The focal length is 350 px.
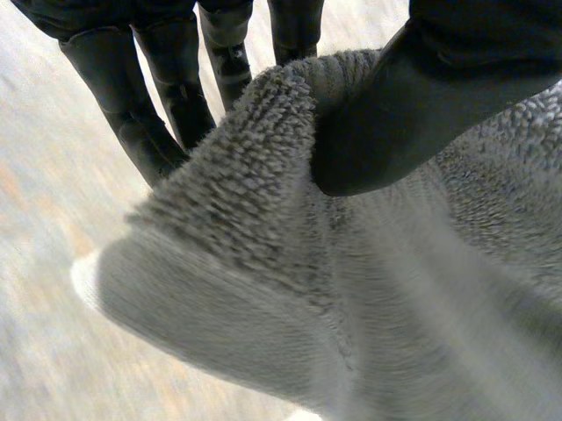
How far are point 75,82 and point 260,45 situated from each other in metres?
0.365

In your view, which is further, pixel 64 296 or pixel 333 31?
pixel 333 31

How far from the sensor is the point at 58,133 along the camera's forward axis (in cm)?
56.6

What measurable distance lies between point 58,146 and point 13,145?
0.207 feet

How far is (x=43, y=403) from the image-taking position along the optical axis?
1.662 feet

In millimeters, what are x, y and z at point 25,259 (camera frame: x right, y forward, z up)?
(-395, 527, -71)

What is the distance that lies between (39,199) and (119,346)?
267 millimetres

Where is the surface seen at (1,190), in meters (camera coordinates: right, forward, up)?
(-0.437, 0.532, 0.035)

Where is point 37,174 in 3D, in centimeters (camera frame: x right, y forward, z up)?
(-39.3, 54.9, 6.2)

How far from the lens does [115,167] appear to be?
583mm

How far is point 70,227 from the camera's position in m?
0.550

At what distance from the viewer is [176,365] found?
0.561 m

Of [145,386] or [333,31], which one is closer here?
[145,386]

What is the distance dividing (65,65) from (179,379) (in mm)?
563

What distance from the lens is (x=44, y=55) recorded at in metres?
0.578

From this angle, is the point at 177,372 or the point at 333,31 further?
the point at 333,31

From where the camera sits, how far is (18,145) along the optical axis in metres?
0.548

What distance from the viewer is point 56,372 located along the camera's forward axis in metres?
0.516

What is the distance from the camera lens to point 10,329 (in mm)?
509

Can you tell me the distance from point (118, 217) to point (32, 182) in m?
0.141

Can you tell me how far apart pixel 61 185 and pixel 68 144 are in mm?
71
